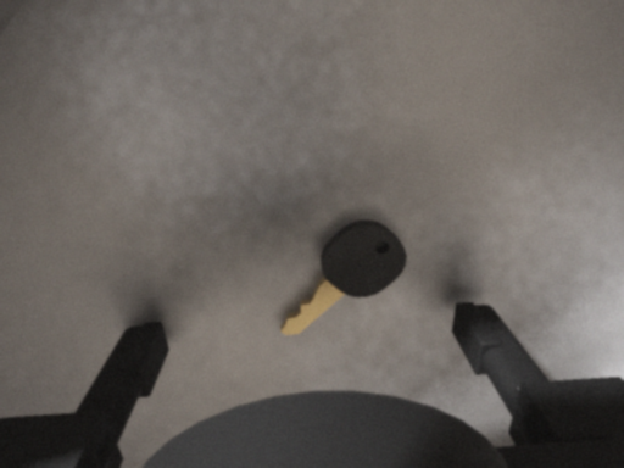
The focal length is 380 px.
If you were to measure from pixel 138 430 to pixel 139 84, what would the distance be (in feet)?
0.406

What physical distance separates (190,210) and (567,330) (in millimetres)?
135

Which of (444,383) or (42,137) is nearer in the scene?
(42,137)

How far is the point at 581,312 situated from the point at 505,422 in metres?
0.060

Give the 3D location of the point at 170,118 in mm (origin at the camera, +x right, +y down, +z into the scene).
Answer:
(-33, -27, 89)

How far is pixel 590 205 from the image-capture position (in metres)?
0.111

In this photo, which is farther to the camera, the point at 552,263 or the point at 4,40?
the point at 552,263

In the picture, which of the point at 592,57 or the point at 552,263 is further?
the point at 552,263

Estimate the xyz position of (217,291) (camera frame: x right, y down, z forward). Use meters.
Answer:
(-0.028, 0.017, 0.114)

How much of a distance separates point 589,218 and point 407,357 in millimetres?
72

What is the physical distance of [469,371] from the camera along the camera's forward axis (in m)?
0.141

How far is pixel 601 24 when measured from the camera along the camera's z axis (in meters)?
0.087

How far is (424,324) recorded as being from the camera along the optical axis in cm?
12.8

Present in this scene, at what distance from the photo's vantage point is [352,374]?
137 mm

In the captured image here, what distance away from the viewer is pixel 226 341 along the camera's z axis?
4.88 inches

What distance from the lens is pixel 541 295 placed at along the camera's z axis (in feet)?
0.414

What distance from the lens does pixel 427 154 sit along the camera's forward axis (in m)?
0.099
